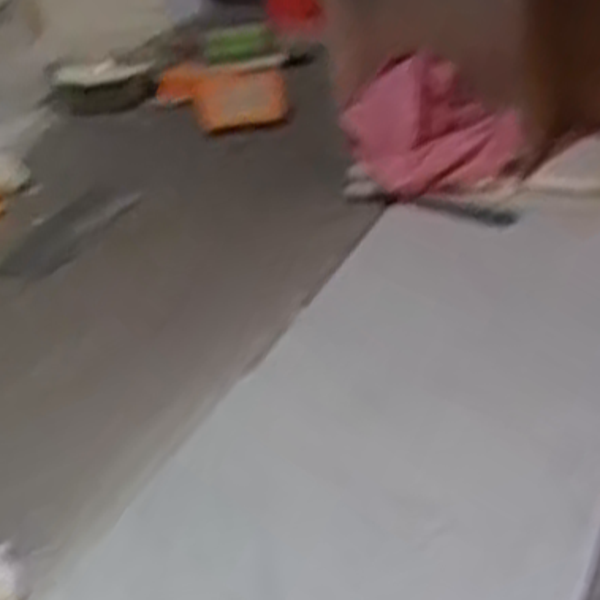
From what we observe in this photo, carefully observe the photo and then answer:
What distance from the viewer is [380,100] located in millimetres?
1309

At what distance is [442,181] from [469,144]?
44 mm

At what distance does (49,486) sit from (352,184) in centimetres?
56.6

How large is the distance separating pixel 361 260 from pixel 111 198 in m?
0.324

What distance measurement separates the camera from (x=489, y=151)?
1230 mm

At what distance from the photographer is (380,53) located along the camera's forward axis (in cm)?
134.9

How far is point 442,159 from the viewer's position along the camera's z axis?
125.3 centimetres

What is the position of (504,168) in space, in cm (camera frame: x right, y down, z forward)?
(20.2, -13.0, 123.8)

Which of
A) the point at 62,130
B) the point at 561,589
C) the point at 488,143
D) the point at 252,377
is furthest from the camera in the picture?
the point at 62,130

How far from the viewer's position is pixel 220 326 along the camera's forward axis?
3.645ft

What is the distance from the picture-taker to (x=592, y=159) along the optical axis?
48.60 inches

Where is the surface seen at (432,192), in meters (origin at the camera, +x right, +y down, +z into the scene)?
(0.132, -0.107, 1.250)

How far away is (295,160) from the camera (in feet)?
4.490

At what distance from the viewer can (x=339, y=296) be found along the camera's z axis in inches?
43.37

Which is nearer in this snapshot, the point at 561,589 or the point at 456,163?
the point at 561,589

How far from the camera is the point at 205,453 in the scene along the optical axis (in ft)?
3.022

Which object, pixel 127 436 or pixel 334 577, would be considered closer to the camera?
pixel 334 577

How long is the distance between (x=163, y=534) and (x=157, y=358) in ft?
0.947

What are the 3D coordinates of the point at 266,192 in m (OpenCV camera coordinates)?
(-0.035, -0.116, 1.387)

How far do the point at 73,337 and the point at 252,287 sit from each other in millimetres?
182

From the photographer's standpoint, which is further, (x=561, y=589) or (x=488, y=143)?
(x=488, y=143)

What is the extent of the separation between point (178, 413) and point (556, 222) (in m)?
0.425

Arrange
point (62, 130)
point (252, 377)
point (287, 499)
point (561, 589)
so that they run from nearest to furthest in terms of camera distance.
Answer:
point (561, 589) < point (287, 499) < point (252, 377) < point (62, 130)
